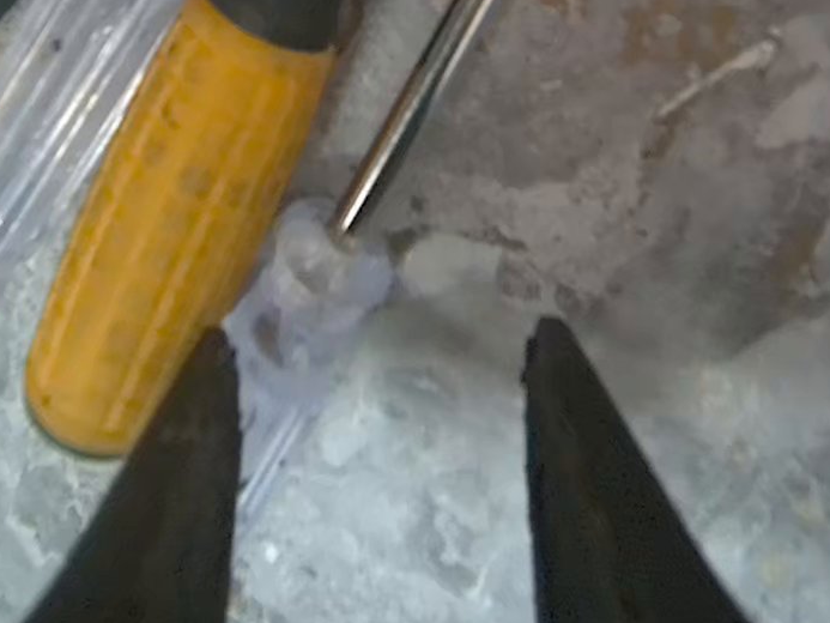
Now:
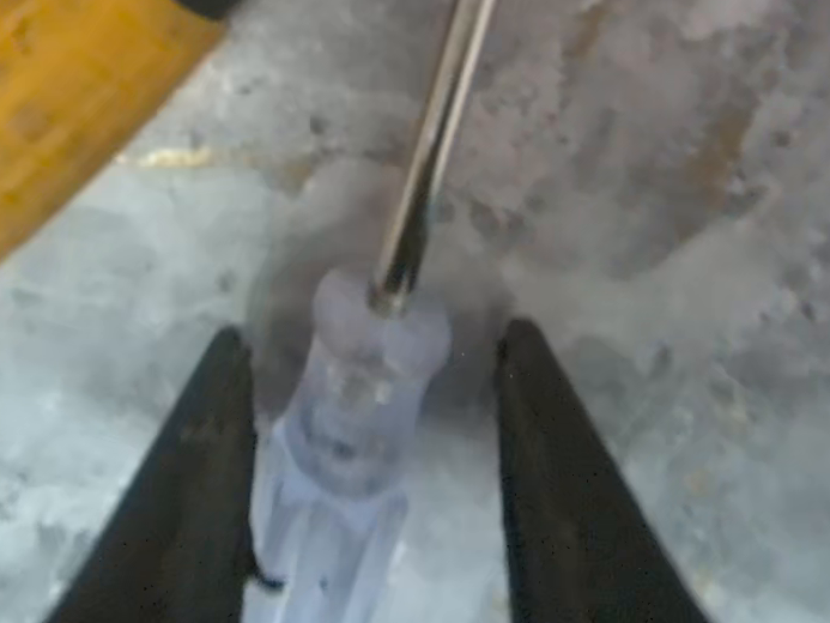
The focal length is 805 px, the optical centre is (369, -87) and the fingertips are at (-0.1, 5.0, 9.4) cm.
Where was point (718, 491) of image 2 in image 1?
[795, 585]
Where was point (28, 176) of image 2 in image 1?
[208, 229]
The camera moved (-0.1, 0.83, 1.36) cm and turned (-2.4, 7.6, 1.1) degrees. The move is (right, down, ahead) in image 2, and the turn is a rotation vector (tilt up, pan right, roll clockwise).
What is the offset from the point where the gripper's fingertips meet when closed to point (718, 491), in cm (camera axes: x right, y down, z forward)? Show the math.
Match in image 1: (795, 585)
Lens distortion: small
Without the rotation = (795, 585) rotated by (2.4, -7.6, -1.1) degrees = (667, 487)
Disparity in x = 667 - 718 = -51 px
Pixels from centre = 667 - 369 = 298 px
Depth = (focal length * move right - pixels from centre * move ahead) / disparity = (805 * (-0.1) - 298 * 1.36) / (-51) = (-80.5 - 405.28) / (-51) = -485.78 / (-51) = 9.5 cm
Right of the camera ~ 4.2 cm
Down from the camera ~ 6.4 cm
Offset = (right, down, depth) - fingertips = (4.2, 6.4, 9.5) - (-0.1, 5.0, 9.4) = (4.3, 1.4, 0.1) cm
Between the fingers? maybe
